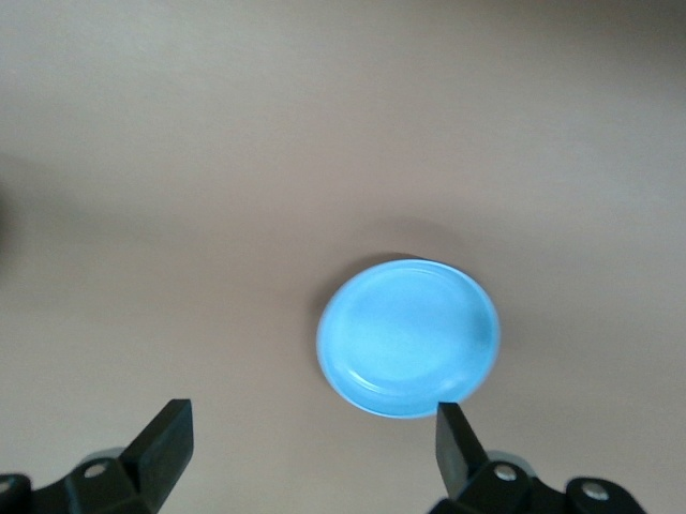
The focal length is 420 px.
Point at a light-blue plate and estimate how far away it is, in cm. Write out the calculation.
Position in the image: (408, 334)
Endpoints: (317, 338), (498, 338)
Span in pixels = 498 − 317 = 181 px
True span ≈ 20.3 cm
Depth = focal length × true span / span in pixels = 420 × 20.3 / 181 = 47.1 cm
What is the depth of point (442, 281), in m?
0.454
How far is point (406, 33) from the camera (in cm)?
38.7
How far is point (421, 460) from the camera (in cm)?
53.2
